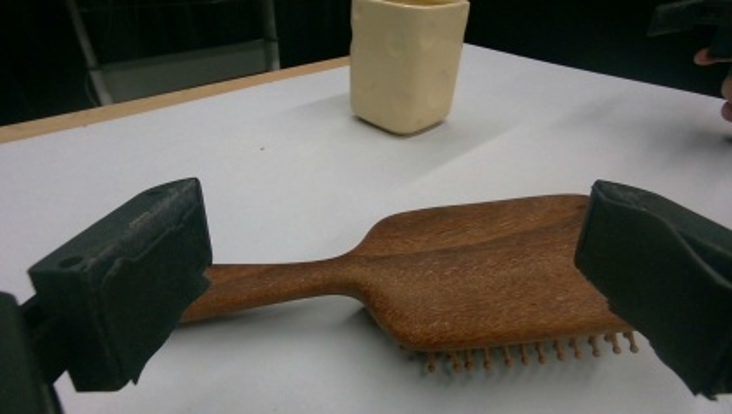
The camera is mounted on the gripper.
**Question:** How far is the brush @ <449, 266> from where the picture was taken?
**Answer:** around 0.157 metres

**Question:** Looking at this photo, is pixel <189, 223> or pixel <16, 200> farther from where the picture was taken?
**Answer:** pixel <16, 200>

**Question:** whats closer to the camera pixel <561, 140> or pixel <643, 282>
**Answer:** pixel <643, 282>

